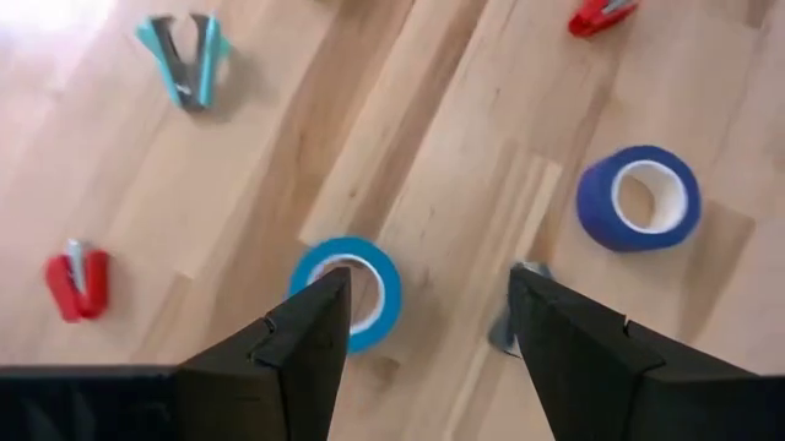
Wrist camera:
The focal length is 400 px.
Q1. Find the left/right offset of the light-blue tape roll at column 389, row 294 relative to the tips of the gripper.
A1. 1.4 centimeters left

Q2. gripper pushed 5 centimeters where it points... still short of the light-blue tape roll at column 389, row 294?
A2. yes

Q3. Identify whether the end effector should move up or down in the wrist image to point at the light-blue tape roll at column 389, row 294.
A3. down

